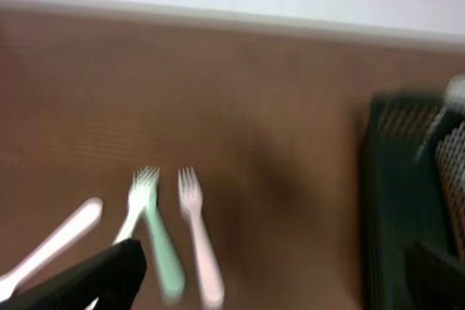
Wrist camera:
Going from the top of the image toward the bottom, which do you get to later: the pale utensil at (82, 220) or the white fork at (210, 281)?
The white fork
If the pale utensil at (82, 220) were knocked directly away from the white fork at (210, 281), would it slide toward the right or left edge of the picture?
Left
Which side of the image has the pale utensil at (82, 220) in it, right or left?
Left
